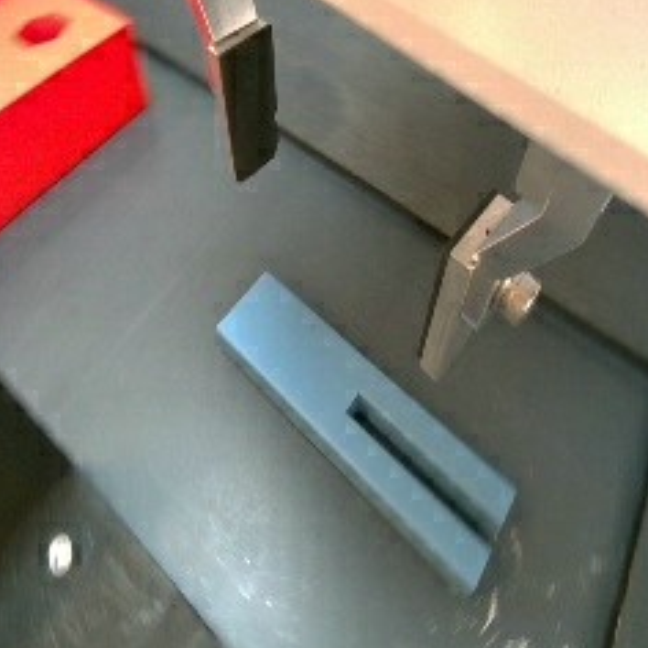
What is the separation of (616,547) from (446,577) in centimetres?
7.9

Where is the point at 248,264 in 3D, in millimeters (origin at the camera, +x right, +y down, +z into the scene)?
(-47, -27, 263)

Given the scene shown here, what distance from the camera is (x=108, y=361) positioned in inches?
9.11

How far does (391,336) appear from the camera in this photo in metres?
0.240

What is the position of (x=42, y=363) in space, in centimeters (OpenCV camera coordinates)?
(-15.4, 1.6, 23.0)

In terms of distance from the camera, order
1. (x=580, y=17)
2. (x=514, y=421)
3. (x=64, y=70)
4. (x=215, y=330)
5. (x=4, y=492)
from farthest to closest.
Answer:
(x=64, y=70)
(x=215, y=330)
(x=514, y=421)
(x=4, y=492)
(x=580, y=17)

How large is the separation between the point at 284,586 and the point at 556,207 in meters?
0.154

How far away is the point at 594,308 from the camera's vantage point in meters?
0.233

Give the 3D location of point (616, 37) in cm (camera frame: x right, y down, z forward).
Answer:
(4.0, -2.9, 5.9)

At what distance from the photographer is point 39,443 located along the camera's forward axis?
177mm

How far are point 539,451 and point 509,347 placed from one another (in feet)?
0.152

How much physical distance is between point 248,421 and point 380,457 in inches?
2.68

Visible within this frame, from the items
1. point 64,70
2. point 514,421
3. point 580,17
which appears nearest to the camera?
point 580,17

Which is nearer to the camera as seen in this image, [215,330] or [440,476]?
[440,476]

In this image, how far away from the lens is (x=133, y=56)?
0.311 meters

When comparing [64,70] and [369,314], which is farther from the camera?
[64,70]

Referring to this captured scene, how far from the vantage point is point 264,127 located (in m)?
0.152

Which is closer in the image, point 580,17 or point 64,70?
point 580,17

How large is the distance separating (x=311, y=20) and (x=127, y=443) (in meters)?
0.236

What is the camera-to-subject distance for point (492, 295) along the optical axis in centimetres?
10.9

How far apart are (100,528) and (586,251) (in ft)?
0.862

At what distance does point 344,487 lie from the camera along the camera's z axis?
20.2cm

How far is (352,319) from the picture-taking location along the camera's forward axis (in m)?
0.245
